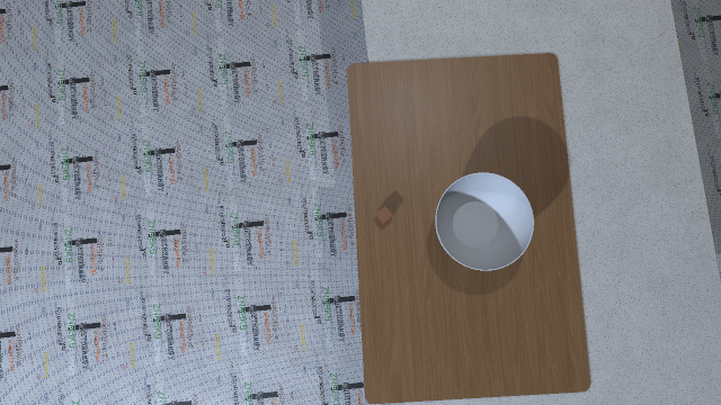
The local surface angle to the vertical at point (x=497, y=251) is 37 deg.
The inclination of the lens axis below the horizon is 83 deg.
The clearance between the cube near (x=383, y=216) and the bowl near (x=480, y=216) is 82 mm.
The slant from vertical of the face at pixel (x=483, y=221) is 90 deg.
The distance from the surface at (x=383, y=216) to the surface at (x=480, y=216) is 181 mm.
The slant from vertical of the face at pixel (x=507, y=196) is 30 deg.
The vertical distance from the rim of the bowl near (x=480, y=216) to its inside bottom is 73 mm.
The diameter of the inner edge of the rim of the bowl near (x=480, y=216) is 166 mm.
